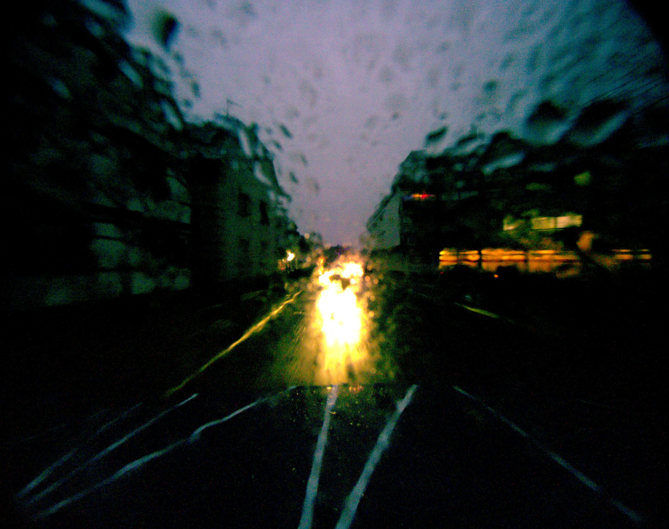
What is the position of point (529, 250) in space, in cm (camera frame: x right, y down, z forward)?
(1826, -160, 2217)

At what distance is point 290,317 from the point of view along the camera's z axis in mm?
8092

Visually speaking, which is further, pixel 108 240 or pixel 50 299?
pixel 108 240

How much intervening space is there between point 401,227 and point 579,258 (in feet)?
51.4

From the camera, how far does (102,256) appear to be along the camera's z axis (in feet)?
19.3

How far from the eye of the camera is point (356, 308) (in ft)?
30.4

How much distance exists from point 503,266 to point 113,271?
28.1 meters

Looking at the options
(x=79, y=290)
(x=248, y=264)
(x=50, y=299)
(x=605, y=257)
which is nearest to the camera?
(x=50, y=299)

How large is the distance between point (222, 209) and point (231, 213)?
759 millimetres

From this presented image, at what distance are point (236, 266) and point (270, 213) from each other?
561cm

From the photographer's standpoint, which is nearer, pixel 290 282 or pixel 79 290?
pixel 79 290

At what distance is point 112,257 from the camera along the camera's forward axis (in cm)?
611

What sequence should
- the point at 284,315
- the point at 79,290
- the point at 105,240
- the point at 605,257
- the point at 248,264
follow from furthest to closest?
1. the point at 605,257
2. the point at 248,264
3. the point at 284,315
4. the point at 105,240
5. the point at 79,290

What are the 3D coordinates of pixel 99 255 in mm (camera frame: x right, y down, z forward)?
(-5837, -283, 5802)

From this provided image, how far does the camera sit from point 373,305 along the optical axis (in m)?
9.75

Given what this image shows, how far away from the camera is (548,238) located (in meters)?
21.5

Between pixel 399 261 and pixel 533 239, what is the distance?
1241 cm

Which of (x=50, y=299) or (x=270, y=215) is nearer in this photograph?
(x=50, y=299)

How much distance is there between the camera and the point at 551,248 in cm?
2167

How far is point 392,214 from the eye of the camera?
28.4 meters

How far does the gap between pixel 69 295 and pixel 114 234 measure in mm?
1802

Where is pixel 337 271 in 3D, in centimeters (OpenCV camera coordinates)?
(14, 34, 1793)

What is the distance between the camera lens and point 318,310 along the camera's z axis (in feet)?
29.2
